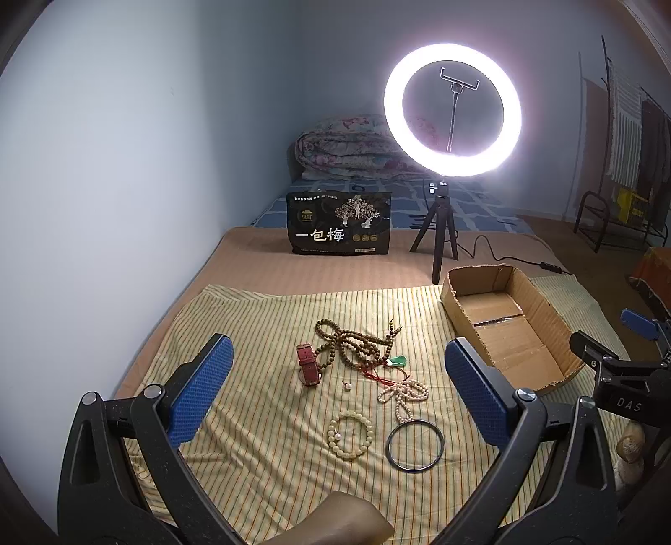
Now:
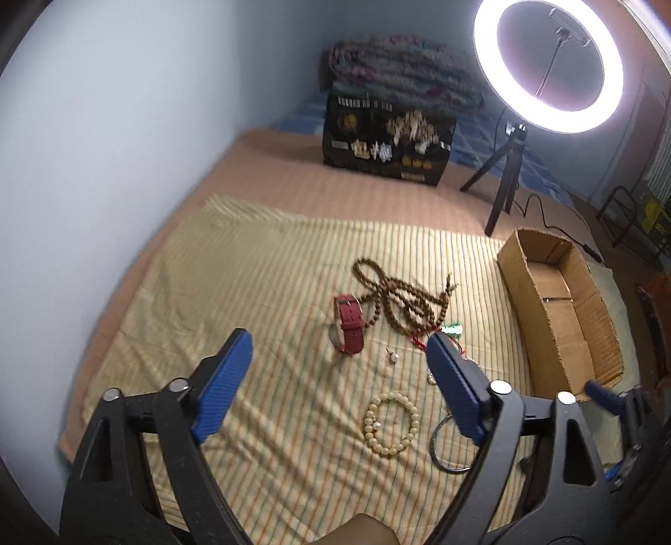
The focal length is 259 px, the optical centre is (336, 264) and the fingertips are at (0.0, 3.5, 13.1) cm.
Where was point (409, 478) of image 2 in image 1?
[370, 477]
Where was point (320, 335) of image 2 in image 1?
[291, 376]
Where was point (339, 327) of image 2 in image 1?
[300, 365]
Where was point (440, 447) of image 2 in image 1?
[395, 451]
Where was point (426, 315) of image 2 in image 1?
[373, 353]
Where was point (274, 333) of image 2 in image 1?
[258, 378]
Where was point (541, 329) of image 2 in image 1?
[478, 348]
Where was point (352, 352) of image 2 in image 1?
[313, 384]
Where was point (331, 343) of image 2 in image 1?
[300, 381]
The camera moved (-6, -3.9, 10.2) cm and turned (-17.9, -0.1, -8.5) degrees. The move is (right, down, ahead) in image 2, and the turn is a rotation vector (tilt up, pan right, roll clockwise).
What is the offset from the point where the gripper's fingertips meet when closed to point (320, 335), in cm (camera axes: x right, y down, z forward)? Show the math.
Match in image 1: (291, 376)
Lens distortion: too large to triangulate
Depth by eye ~ 26.6 cm
Right of the camera = (x - centre x) * depth / focal length = (320 - 336) * 26.6 / 259 = -1.6 cm
Down from the camera = (y - centre y) * depth / focal length = (335 - 264) * 26.6 / 259 = 7.3 cm
From the fingertips = (right, down, depth) - fingertips = (-1.6, 7.3, 26.6) - (0.0, 3.5, 13.1) = (-1.6, 3.8, 13.5) cm
Between the fingers? no
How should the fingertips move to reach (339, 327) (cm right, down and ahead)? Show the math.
Match in image 1: (300, 365)
Lens distortion: too large to triangulate
Depth by eye ~ 26.4 cm
Right of the camera = (x - centre x) * depth / focal length = (339 - 336) * 26.4 / 259 = 0.3 cm
Down from the camera = (y - centre y) * depth / focal length = (327 - 264) * 26.4 / 259 = 6.4 cm
From the fingertips = (right, down, depth) - fingertips = (0.3, 6.4, 26.4) - (0.0, 3.5, 13.1) = (0.3, 2.9, 13.3) cm
Between the fingers? no
